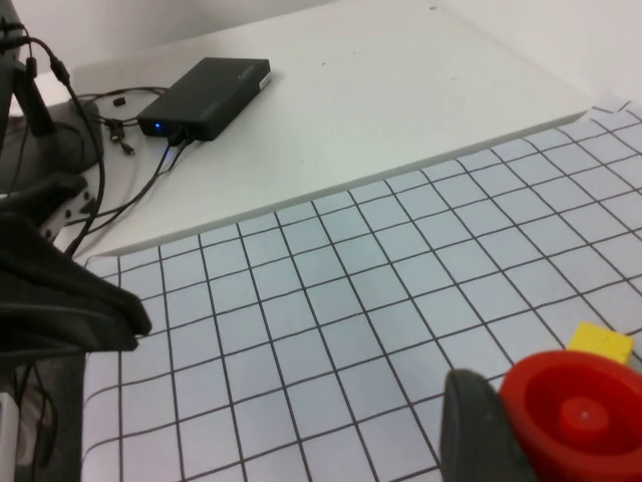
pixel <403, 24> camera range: 40.2 inches
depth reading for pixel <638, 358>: 16.6 inches
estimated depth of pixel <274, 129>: 32.1 inches
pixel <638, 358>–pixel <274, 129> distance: 21.1 inches
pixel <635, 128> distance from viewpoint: 25.7 inches
